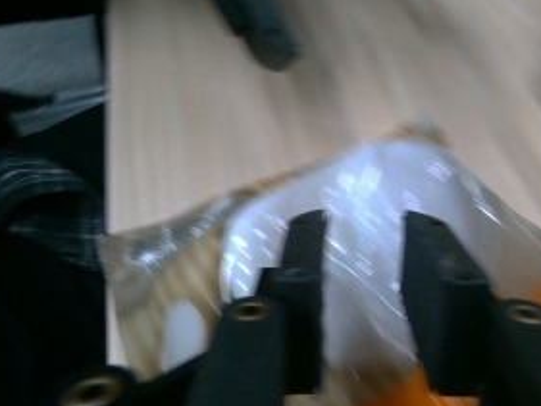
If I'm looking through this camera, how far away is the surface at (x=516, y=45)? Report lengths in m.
0.207 m

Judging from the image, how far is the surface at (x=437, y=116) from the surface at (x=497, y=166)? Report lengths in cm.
3.7 cm

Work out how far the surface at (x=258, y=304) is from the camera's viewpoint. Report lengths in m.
0.069 m

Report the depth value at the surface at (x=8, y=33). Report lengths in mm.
1372 mm

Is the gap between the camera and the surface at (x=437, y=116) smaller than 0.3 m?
yes

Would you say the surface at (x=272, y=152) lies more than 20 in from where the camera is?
no

